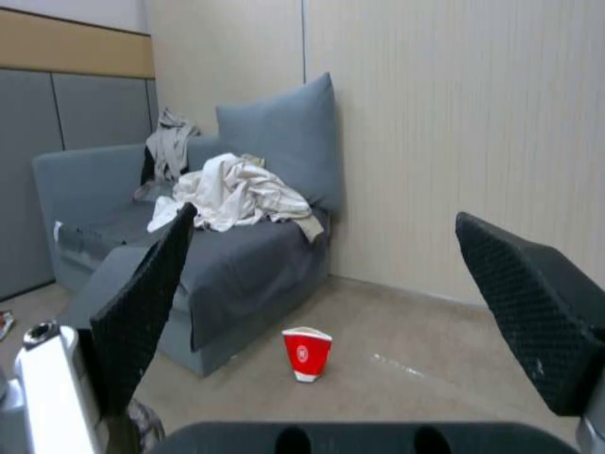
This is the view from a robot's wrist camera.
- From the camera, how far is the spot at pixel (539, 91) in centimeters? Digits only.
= 94.8
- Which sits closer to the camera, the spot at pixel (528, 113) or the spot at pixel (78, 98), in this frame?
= spot at pixel (528, 113)
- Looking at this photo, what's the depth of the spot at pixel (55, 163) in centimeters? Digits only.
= 159.0
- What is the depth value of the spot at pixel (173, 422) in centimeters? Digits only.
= 81.3
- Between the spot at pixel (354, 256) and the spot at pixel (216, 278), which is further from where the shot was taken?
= spot at pixel (354, 256)
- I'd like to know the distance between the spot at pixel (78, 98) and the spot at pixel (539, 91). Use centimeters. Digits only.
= 219.0
